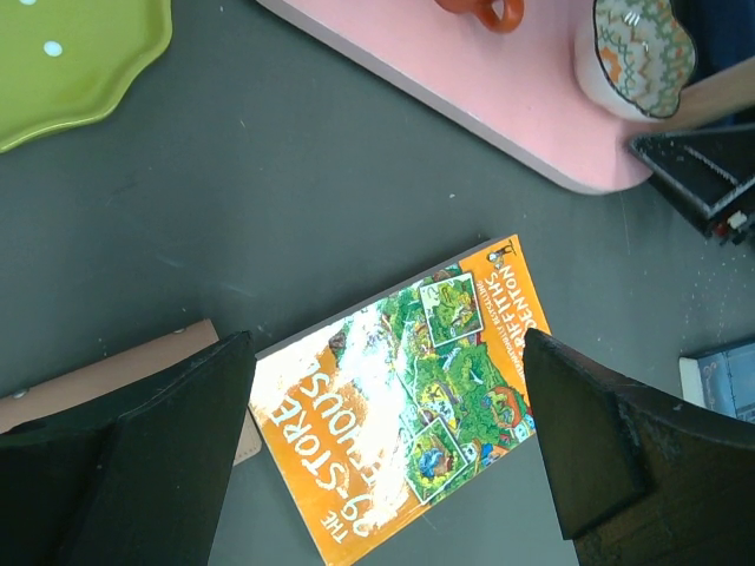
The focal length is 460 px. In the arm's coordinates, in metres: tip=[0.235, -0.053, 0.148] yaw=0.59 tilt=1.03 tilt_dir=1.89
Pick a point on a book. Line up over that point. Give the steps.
Book: pixel (392, 401)
Where the gripper would land: (308, 338)
Offset right in the image: about 0.051 m
Offset up in the image: about -0.037 m
Image right, in the arm's axes = (cos(yaw), sin(yaw)) = (cos(0.59), sin(0.59)) = (0.831, 0.556)
Image up, in the arm's axes = (-sin(yaw), cos(yaw)) = (-0.556, 0.831)
Move = offset right * image right + offset up * image up = 0.051 * (0.831, 0.556) + (-0.037) * (-0.556, 0.831) = (0.063, -0.002) m
New position = tip + move = (0.235, -0.053) + (0.063, -0.002) = (0.298, -0.055) m
Length of the move = sqrt(0.063^2 + (-0.002)^2) = 0.063 m
Lined up already (within 0.02 m)? 0.063 >= 0.02, so no
